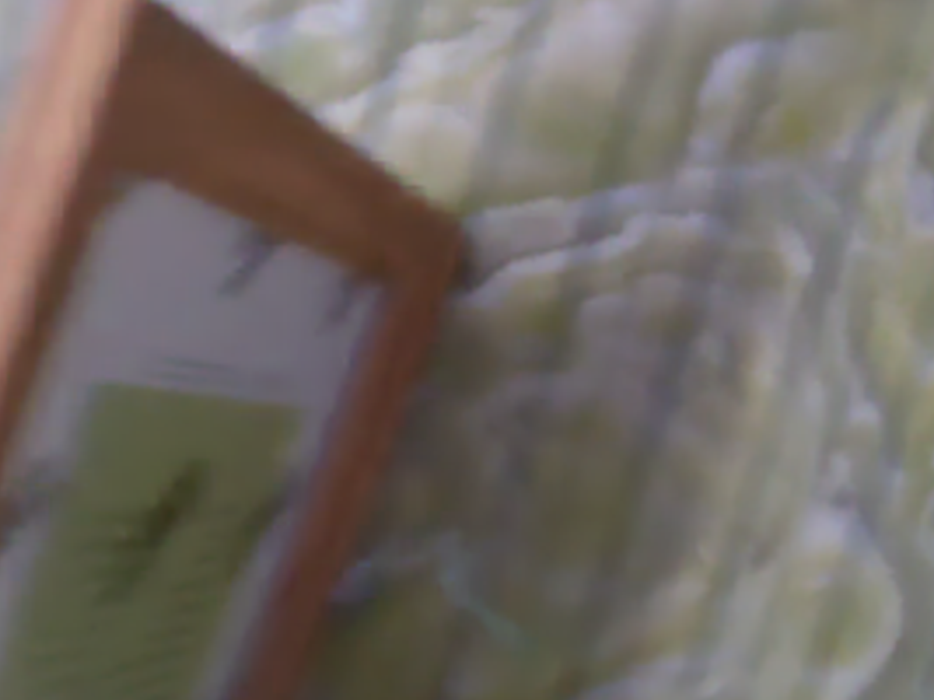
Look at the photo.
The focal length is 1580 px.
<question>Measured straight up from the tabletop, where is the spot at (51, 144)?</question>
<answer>10.4 inches</answer>
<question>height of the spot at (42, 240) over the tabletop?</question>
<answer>10.4 inches</answer>
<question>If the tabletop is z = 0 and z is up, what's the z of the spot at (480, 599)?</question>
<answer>0.0 inches</answer>
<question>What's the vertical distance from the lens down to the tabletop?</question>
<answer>21.2 inches</answer>
